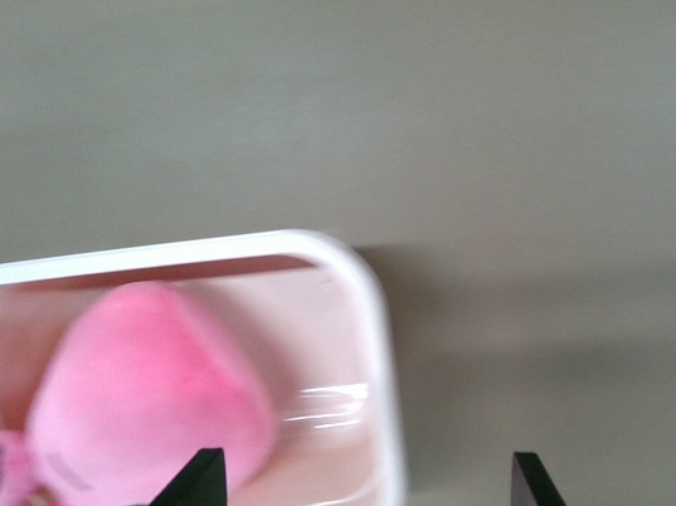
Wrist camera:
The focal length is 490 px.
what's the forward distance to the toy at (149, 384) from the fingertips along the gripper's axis approx. 17.5 cm
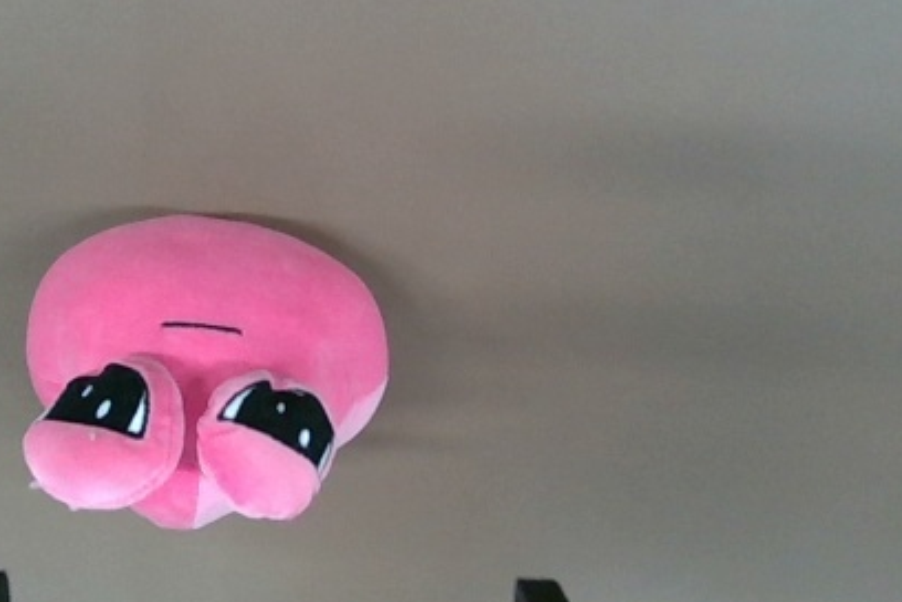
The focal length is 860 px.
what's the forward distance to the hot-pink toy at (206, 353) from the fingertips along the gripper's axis approx. 20.0 cm
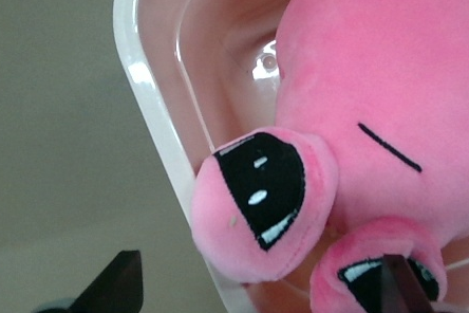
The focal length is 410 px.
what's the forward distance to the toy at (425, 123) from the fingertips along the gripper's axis approx. 2.7 cm
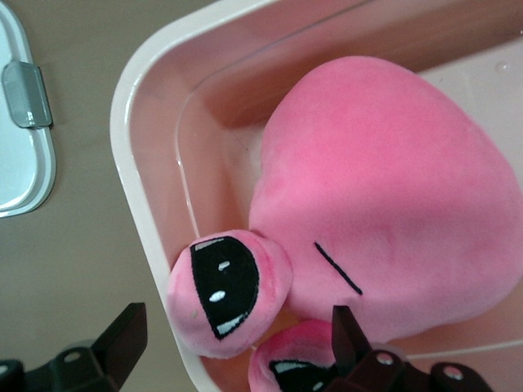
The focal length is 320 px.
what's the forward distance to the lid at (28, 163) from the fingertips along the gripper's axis approx. 18.2 cm
